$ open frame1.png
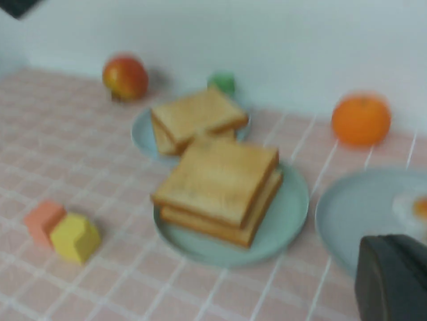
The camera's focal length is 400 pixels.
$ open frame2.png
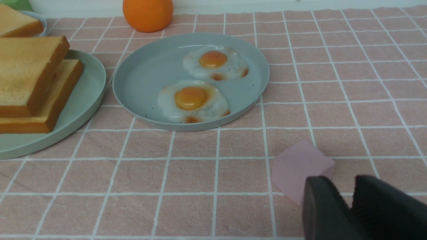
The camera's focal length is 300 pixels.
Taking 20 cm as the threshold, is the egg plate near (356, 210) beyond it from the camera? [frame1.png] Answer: yep
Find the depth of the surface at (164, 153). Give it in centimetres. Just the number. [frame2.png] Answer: 30.1
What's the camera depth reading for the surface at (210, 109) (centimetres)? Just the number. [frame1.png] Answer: 61.9
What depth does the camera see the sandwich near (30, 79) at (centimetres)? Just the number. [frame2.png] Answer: 32.6
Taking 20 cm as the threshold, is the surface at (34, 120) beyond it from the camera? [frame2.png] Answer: yep
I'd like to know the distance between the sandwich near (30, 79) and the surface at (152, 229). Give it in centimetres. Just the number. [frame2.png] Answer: 21.6
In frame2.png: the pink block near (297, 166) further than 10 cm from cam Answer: yep
